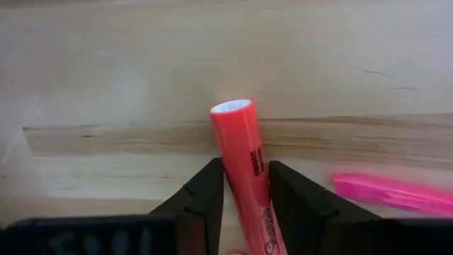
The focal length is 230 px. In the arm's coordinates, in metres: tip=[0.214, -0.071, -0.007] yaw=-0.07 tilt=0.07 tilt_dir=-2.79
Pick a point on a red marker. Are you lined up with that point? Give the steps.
Red marker: pixel (241, 151)
Where the gripper would land: (249, 169)
Gap right in the image ≈ -0.004 m
Gap up in the image ≈ 0.016 m
Image right, in the arm's axes = (cos(yaw), sin(yaw)) = (cos(-0.07), sin(-0.07)) = (0.998, -0.070)
Image up, in the arm's axes = (-sin(yaw), cos(yaw)) = (0.070, 0.998)
Move = gap right · image right + gap up · image up = -0.004 · (0.998, -0.070) + 0.016 · (0.070, 0.998) = (-0.003, 0.016) m
New position = tip + move = (0.214, -0.071) + (-0.003, 0.016) = (0.211, -0.055) m
Distance to move = √((-0.003)² + 0.016²) = 0.016 m
Lined up (within 0.02 m)? 0.016 < 0.02, so yes
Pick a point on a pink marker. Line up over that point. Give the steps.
Pink marker: pixel (396, 193)
Where the gripper would land: (249, 169)
Gap right in the image ≈ 0.060 m
Gap up in the image ≈ -0.002 m
Image right, in the arm's axes = (cos(yaw), sin(yaw)) = (cos(-0.07), sin(-0.07)) = (0.998, -0.070)
Image up, in the arm's axes = (-sin(yaw), cos(yaw)) = (0.070, 0.998)
Move = gap right · image right + gap up · image up = 0.060 · (0.998, -0.070) + (-0.002) · (0.070, 0.998) = (0.060, -0.006) m
New position = tip + move = (0.214, -0.071) + (0.060, -0.006) = (0.274, -0.077) m
Distance to move = √(0.060² + (-0.006)²) = 0.060 m
Lined up before moving (within 0.02 m)? 0.060 ≥ 0.02, so no
